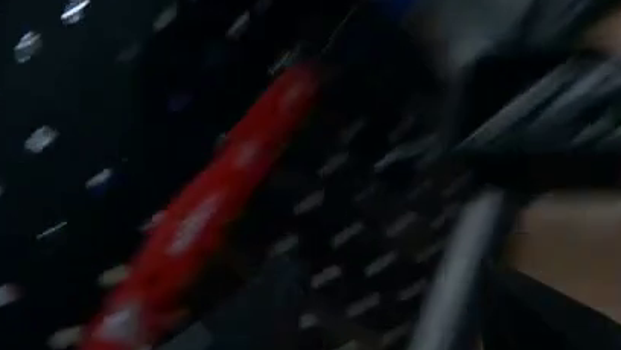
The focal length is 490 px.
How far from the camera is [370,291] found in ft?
1.020

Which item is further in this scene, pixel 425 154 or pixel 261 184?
pixel 425 154

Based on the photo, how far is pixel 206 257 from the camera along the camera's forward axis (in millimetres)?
231

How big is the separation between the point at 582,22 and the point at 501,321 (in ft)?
1.709

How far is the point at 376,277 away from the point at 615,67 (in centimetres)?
19.4

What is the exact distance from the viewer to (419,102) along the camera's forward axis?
37.5cm

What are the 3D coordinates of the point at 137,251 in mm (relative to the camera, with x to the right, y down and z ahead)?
(-84, 38, 247)

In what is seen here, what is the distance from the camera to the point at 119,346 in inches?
8.31

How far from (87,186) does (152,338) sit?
80mm

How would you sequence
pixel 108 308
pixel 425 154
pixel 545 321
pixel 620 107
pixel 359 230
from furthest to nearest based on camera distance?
pixel 425 154, pixel 359 230, pixel 620 107, pixel 108 308, pixel 545 321

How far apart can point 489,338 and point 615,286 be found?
0.240 m

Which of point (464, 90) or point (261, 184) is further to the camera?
point (464, 90)

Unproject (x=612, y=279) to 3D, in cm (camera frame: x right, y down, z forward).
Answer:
(18.5, 6.4, 28.3)

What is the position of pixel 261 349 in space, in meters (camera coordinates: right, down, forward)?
(-0.007, 0.024, 0.066)

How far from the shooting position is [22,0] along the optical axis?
0.828 ft

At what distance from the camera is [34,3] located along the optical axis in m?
0.255

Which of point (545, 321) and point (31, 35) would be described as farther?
point (31, 35)

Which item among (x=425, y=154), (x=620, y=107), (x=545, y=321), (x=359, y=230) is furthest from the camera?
(x=425, y=154)

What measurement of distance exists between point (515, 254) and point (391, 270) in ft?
0.358

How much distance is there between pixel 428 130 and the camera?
0.373m

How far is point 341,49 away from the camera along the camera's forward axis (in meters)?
0.350

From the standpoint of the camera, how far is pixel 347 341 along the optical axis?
0.294 meters

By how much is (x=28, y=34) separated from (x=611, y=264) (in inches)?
13.73
